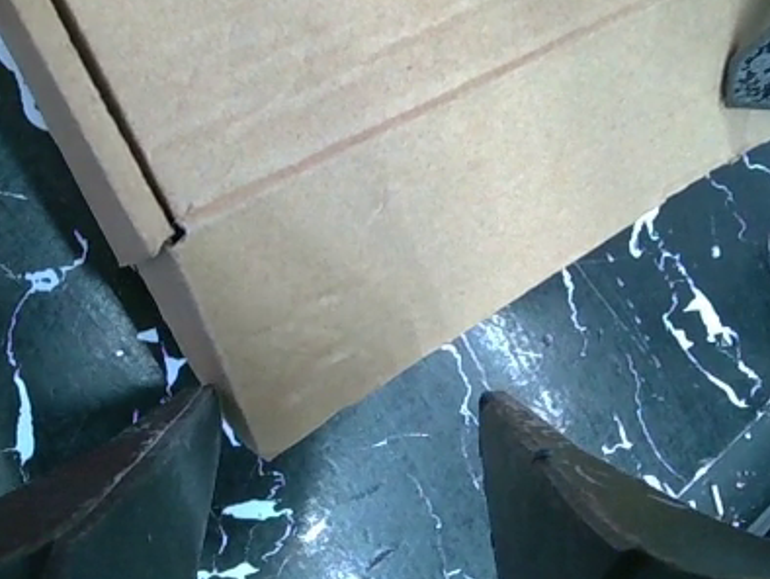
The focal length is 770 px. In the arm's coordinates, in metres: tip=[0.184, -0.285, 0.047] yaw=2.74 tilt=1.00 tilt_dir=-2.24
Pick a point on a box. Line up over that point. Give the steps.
Box: pixel (358, 79)
Where the gripper would land: (344, 409)
Error right in the picture ≈ -0.005 m
Error up in the picture ≈ 0.060 m
Picture right, in the arm's axes = (cos(yaw), sin(yaw)) = (cos(2.74), sin(2.74)) = (-0.920, 0.391)
Picture up, in the arm's axes = (-sin(yaw), cos(yaw)) = (-0.391, -0.920)
Move = error right · picture right + error up · picture up = -0.005 · (-0.920, 0.391) + 0.060 · (-0.391, -0.920) = (-0.019, -0.057) m
Goal = tip + move = (0.184, -0.285) + (-0.019, -0.057) = (0.165, -0.342) m
Distance to move = √((-0.019)² + (-0.057)²) = 0.060 m
Already lined up (within 0.02 m)? 0.060 ≥ 0.02, so no
